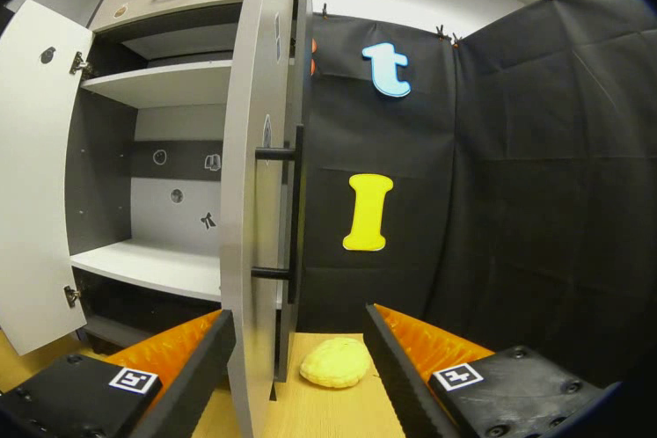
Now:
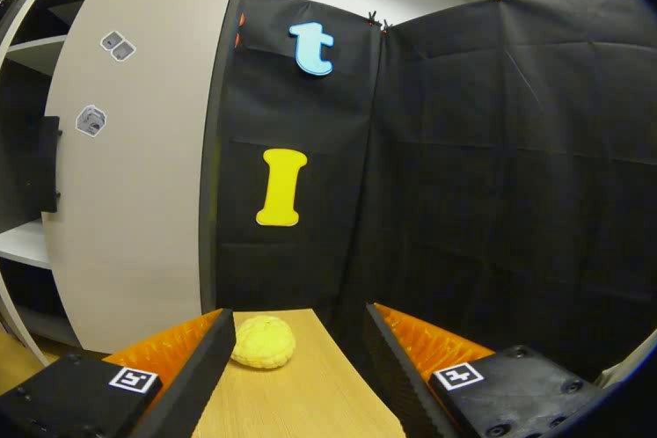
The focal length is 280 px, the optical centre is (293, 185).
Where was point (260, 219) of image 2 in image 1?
[347, 244]
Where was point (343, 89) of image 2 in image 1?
[424, 109]
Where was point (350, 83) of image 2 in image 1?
[430, 103]
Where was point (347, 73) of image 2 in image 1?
[426, 92]
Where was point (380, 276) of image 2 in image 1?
[466, 302]
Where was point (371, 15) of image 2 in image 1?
[439, 29]
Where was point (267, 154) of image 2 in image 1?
[353, 179]
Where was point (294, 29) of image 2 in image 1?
[366, 51]
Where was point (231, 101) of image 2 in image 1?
[314, 129]
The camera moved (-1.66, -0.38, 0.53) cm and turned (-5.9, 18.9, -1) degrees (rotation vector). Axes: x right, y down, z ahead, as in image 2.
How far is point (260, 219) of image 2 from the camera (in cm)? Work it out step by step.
Same point in image 1: (347, 244)
Lens distortion: too large to triangulate
Estimated depth ~ 101.2 cm
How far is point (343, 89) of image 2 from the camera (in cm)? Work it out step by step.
Same point in image 1: (424, 109)
Lens distortion: too large to triangulate
Estimated depth ~ 109.0 cm
